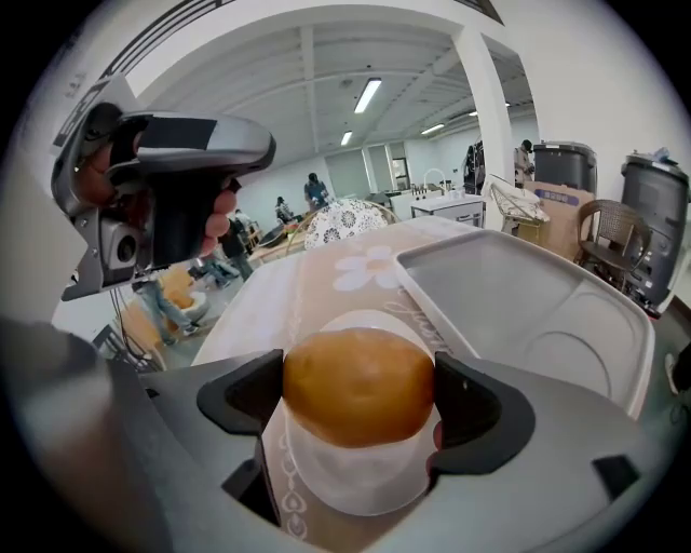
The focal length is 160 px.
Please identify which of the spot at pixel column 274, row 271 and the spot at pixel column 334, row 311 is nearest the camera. the spot at pixel column 334, row 311
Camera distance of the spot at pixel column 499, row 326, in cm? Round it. 12 centimeters
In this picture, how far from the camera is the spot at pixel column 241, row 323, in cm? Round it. 24 centimeters
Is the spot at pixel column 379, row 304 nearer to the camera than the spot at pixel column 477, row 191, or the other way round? the spot at pixel column 379, row 304
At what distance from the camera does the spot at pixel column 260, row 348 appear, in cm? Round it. 18 centimeters
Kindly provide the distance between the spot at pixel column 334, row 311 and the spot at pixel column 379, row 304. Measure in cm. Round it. 6 centimeters
